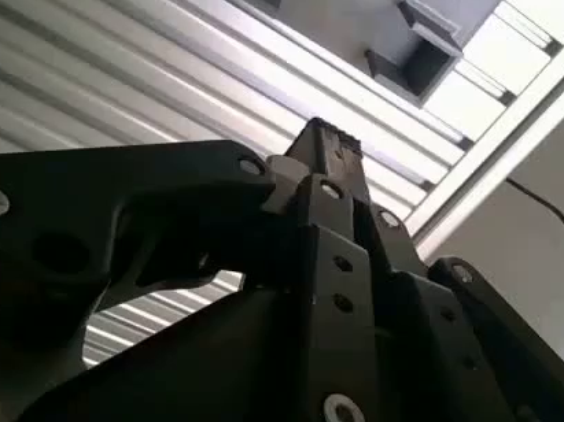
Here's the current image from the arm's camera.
camera-to-point at (406,361) distance: 8.7 cm
the point at (387,232) depth estimate: 11.9 cm
nearest to cam (the point at (140,221)|the point at (76,77)): the point at (140,221)
measured depth of the point at (14,158): 8.3 cm
distance between the point at (198,171) and the point at (76,77): 26.9 cm
camera-nearest of the point at (198,171) and the point at (402,193): the point at (198,171)
